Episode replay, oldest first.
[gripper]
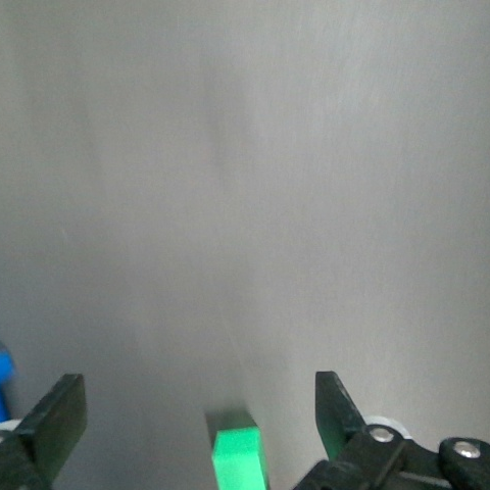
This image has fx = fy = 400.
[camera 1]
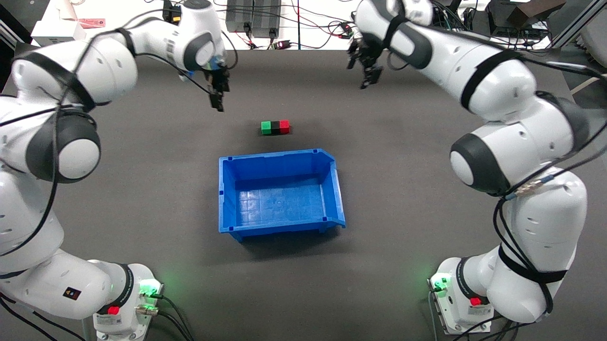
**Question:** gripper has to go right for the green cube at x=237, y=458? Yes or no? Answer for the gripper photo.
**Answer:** Yes

